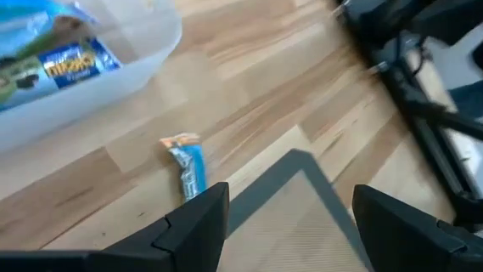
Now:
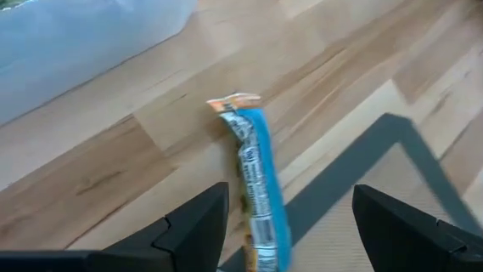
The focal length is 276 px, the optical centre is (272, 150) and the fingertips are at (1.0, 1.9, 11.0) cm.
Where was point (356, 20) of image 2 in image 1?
[274, 82]
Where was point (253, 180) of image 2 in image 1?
[190, 195]
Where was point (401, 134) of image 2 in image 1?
[303, 164]
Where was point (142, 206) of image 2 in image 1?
[107, 214]
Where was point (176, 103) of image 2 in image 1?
[136, 139]
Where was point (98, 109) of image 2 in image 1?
[77, 142]
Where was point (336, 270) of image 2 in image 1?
[251, 263]
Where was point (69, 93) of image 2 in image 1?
[56, 131]
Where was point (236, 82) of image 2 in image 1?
[182, 125]
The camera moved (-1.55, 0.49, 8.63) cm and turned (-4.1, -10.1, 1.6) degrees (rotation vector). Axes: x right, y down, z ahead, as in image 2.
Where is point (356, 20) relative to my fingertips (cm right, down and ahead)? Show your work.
Match in image 1: (274, 82)
Lens distortion: small
With the camera's turn undone = (274, 82) rotated by (4.1, 10.1, -1.6) degrees = (322, 59)
Shift in y = 59 - 20 = 39 px
Pixels from centre = 59 - 150 = -91 px
Depth = (focal length * move down - pixels from centre * move ahead) / shift = (276 * 0.49 - (-91) * 8.63) / 39 = (135.24 - (-785.33)) / 39 = 920.57 / 39 = 23.6 cm
Right of the camera = (x - centre x) * depth / focal length = (356 - 272) * 23.6 / 276 = 7.2 cm
Down from the camera = (y - centre y) * depth / focal length = (20 - 150) * 23.6 / 276 = -11.1 cm
From the fingertips = (right, down, depth) - fingertips = (7.2, -11.1, 23.6) - (1.0, 1.9, 11.0) = (6.2, -13.0, 12.6) cm
Is that point where the fingertips would close? no
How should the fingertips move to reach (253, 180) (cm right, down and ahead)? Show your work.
Match in image 1: (190, 195)
Lens distortion: small
With the camera's turn undone = (190, 195) rotated by (4.1, 10.1, -1.6) degrees = (242, 175)
Shift in x = 242 - 253 = -11 px
Pixels from centre = 242 - 272 = -30 px
Depth = (focal length * move right - pixels from centre * move ahead) / shift = (276 * (-1.55) - (-30) * 8.63) / (-11) = (-427.8 - (-258.9)) / (-11) = -168.9 / (-11) = 15.4 cm
Right of the camera = (x - centre x) * depth / focal length = (253 - 272) * 15.4 / 276 = -1.1 cm
Down from the camera = (y - centre y) * depth / focal length = (180 - 150) * 15.4 / 276 = 1.7 cm
From the fingertips = (right, down, depth) - fingertips = (-1.1, 1.7, 15.4) - (1.0, 1.9, 11.0) = (-2.1, -0.2, 4.4) cm
Is that point where the fingertips would close? no
